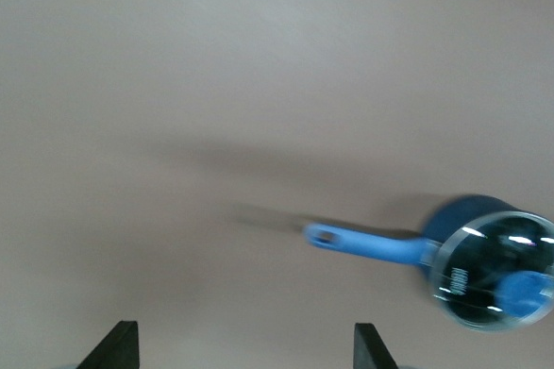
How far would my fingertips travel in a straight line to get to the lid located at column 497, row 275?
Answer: about 40.6 cm
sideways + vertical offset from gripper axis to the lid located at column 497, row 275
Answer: right by 28.9 cm; down by 6.5 cm
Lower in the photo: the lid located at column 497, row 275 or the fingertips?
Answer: the fingertips
